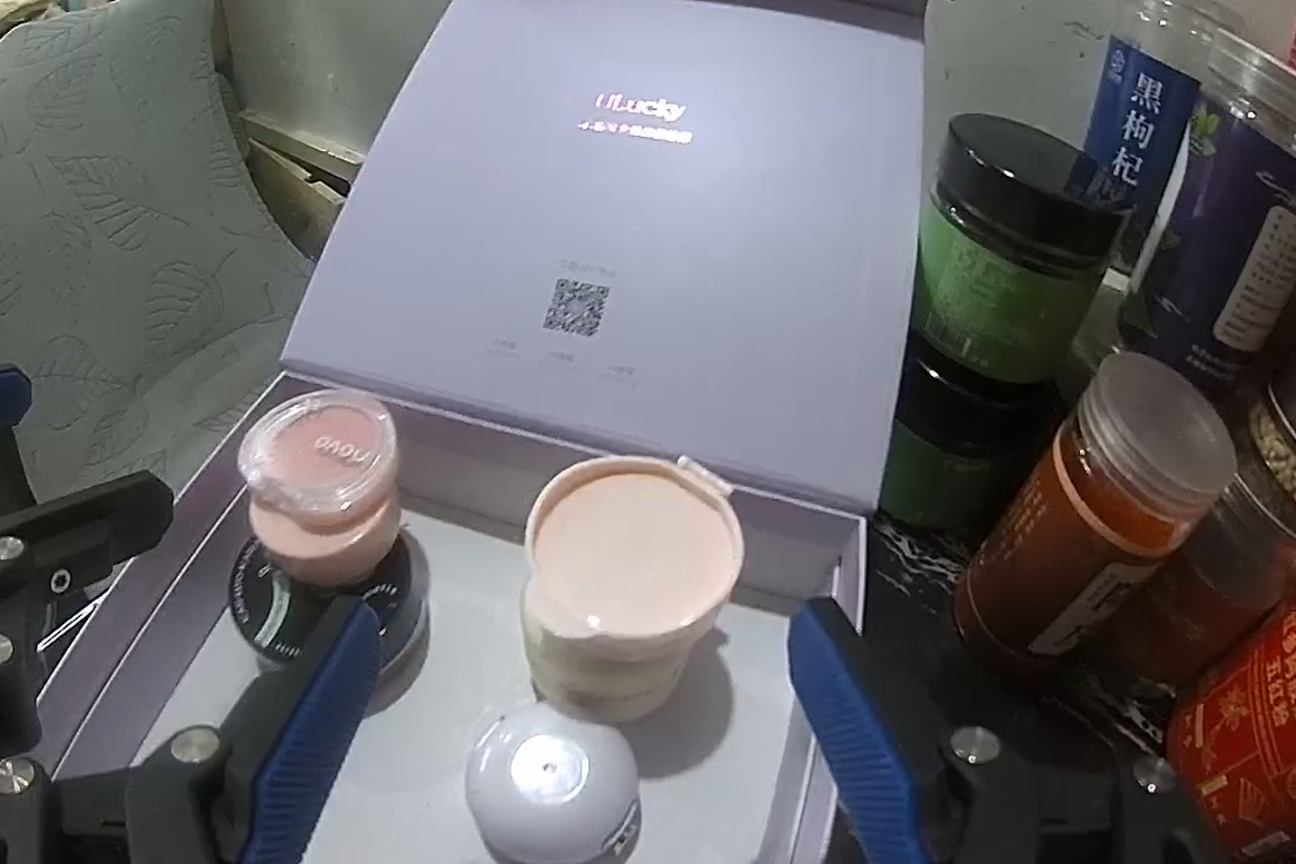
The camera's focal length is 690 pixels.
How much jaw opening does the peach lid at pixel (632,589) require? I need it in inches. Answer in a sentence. The peach lid at pixel (632,589) is roughly 2.3in across.
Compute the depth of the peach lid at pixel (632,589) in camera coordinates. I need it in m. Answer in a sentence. Along the camera's viewing axis, the peach lid at pixel (632,589) is 0.172m out.
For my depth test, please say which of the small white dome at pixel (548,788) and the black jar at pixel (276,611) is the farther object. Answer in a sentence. From the camera's viewpoint, the farther of the small white dome at pixel (548,788) and the black jar at pixel (276,611) is the black jar.
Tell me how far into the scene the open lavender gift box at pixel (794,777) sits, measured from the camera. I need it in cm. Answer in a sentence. In this image, the depth of the open lavender gift box at pixel (794,777) is roughly 17.7cm.
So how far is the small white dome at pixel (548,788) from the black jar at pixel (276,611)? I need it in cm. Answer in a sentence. Taking depth into account, the small white dome at pixel (548,788) and the black jar at pixel (276,611) are 10.7cm apart.
